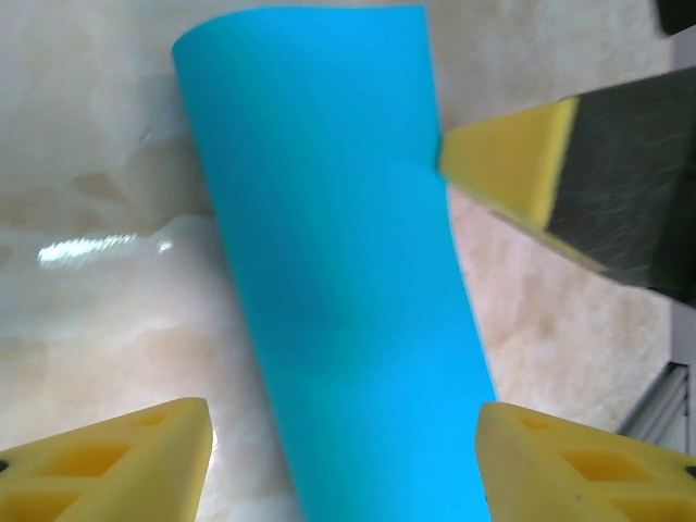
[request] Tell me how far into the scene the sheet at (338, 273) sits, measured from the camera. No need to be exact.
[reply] 12 centimeters, roughly.
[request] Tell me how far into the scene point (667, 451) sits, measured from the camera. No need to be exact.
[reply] 7 centimeters, roughly.
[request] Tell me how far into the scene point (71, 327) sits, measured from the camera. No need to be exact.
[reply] 12 centimeters, roughly.
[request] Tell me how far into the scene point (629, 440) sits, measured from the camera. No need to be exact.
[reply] 7 centimeters, roughly.
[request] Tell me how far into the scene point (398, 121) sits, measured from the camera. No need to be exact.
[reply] 13 centimeters, roughly.
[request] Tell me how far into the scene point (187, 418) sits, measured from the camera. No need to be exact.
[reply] 8 centimeters, roughly.
